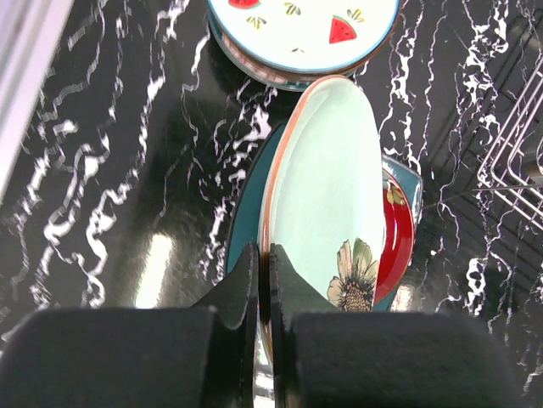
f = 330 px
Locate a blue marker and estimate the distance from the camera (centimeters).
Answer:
Not found.
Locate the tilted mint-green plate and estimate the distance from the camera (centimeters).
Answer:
[327, 186], 20.3cm
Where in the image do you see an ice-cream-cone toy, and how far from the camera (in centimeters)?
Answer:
Not in the image.
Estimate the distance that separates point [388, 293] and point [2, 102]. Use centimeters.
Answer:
44.2
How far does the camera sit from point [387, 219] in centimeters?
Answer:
33.1
